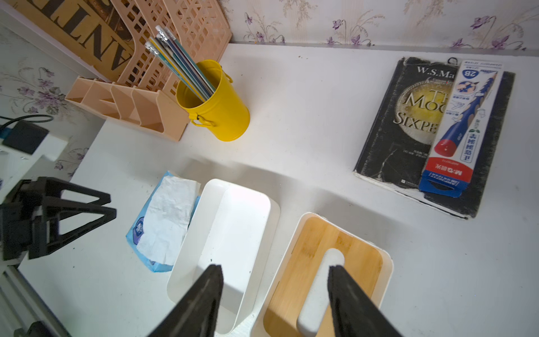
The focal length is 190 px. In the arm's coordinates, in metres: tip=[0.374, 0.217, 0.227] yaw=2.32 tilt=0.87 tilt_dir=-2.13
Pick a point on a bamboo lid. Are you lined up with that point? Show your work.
Bamboo lid: pixel (320, 263)
Spot straight below the gripper: (312, 255)
Error right in the image ≈ 0.011 m
Error up in the image ≈ -0.010 m
Image right, in the arm's axes = (cos(yaw), sin(yaw)) = (cos(2.32), sin(2.32)) = (-0.681, 0.732)
Image up, in the arm's axes = (-sin(yaw), cos(yaw)) = (-0.732, -0.681)
Move = error right × image right + error up × image up = 0.011 × (-0.681, 0.732) + (-0.010) × (-0.732, -0.681) = (0.000, 0.015) m
Goal = tip + move = (0.374, 0.217) + (0.000, 0.015) = (0.374, 0.232) m
Length of the move = √(0.000² + 0.015²) = 0.015 m
Lined up (within 0.02 m)? 0.015 < 0.02, so yes
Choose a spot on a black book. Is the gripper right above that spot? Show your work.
Black book: pixel (431, 131)
Spot straight below the gripper: (312, 255)
Error right in the image ≈ 0.189 m
Error up in the image ≈ 0.166 m
Image right, in the arm's axes = (cos(yaw), sin(yaw)) = (cos(2.32), sin(2.32)) = (-0.681, 0.732)
Image up, in the arm's axes = (-sin(yaw), cos(yaw)) = (-0.732, -0.681)
Move = error right × image right + error up × image up = 0.189 × (-0.681, 0.732) + 0.166 × (-0.732, -0.681) = (-0.250, 0.025) m
Goal = tip + move = (0.374, 0.217) + (-0.250, 0.025) = (0.124, 0.242) m
Length of the move = √((-0.250)² + 0.025²) = 0.251 m
Lined up (within 0.02 m)? 0.251 ≥ 0.02, so no
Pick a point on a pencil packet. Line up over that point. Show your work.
Pencil packet: pixel (458, 128)
Spot straight below the gripper: (312, 255)
Error right in the image ≈ 0.211 m
Error up in the image ≈ 0.156 m
Image right, in the arm's axes = (cos(yaw), sin(yaw)) = (cos(2.32), sin(2.32)) = (-0.681, 0.732)
Image up, in the arm's axes = (-sin(yaw), cos(yaw)) = (-0.732, -0.681)
Move = error right × image right + error up × image up = 0.211 × (-0.681, 0.732) + 0.156 × (-0.732, -0.681) = (-0.258, 0.048) m
Goal = tip + move = (0.374, 0.217) + (-0.258, 0.048) = (0.116, 0.265) m
Length of the move = √((-0.258)² + 0.048²) = 0.262 m
Lined up to begin with (within 0.02 m)? 0.262 ≥ 0.02, so no
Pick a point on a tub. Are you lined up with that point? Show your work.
Tub: pixel (230, 233)
Spot straight below the gripper: (312, 255)
Error right in the image ≈ -0.145 m
Error up in the image ≈ 0.030 m
Image right, in the arm's axes = (cos(yaw), sin(yaw)) = (cos(2.32), sin(2.32)) = (-0.681, 0.732)
Image up, in the arm's axes = (-sin(yaw), cos(yaw)) = (-0.732, -0.681)
Move = error right × image right + error up × image up = -0.145 × (-0.681, 0.732) + 0.030 × (-0.732, -0.681) = (0.077, -0.127) m
Goal = tip + move = (0.374, 0.217) + (0.077, -0.127) = (0.451, 0.090) m
Length of the move = √(0.077² + (-0.127)²) = 0.149 m
Lined up (within 0.02 m)? 0.149 ≥ 0.02, so no
